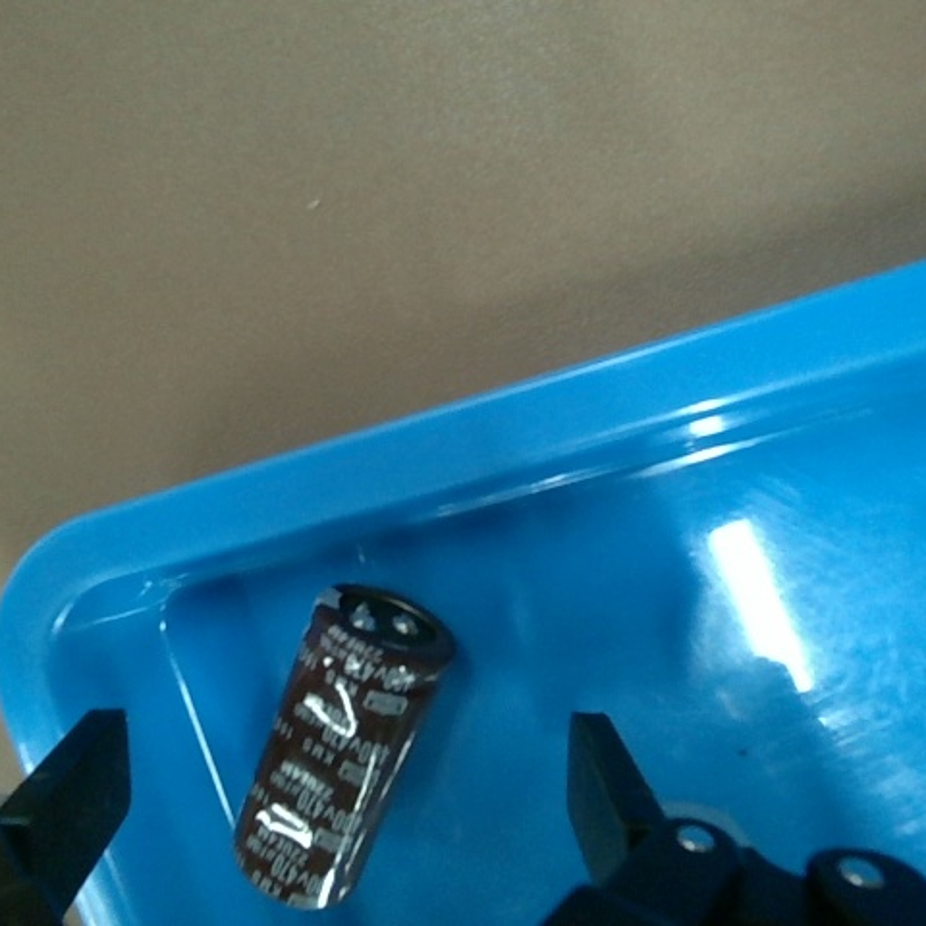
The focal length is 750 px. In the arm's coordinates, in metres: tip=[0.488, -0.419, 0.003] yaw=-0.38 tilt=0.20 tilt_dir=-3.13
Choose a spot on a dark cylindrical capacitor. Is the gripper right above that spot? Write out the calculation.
Dark cylindrical capacitor: pixel (340, 743)
Spot straight below the gripper: (348, 754)
Offset right in the image ≈ 0.003 m
Offset up in the image ≈ 0.014 m
Image right, in the arm's axes = (cos(yaw), sin(yaw)) = (cos(-0.38), sin(-0.38)) = (0.929, -0.371)
Image up, in the arm's axes = (-sin(yaw), cos(yaw)) = (0.371, 0.929)
Move = offset right × image right + offset up × image up = 0.003 × (0.929, -0.371) + 0.014 × (0.371, 0.929) = (0.008, 0.012) m
Target = tip + move = (0.488, -0.419) + (0.008, 0.012) = (0.496, -0.407) m
Distance to move = √(0.008² + 0.012²) = 0.014 m
Lined up (within 0.02 m)? 0.014 < 0.02, so yes
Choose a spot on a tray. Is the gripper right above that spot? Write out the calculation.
Tray: pixel (544, 413)
Spot straight below the gripper: (348, 754)
Offset right in the image ≈ 0.040 m
Offset up in the image ≈ 0.077 m
Image right, in the arm's axes = (cos(yaw), sin(yaw)) = (cos(-0.38), sin(-0.38)) = (0.929, -0.371)
Image up, in the arm's axes = (-sin(yaw), cos(yaw)) = (0.371, 0.929)
Move = offset right × image right + offset up × image up = 0.040 × (0.929, -0.371) + 0.077 × (0.371, 0.929) = (0.066, 0.057) m
Target = tip + move = (0.488, -0.419) + (0.066, 0.057) = (0.554, -0.362) m
Distance to move = √(0.066² + 0.057²) = 0.087 m
Lined up (within 0.02 m)? 0.087 ≥ 0.02, so no
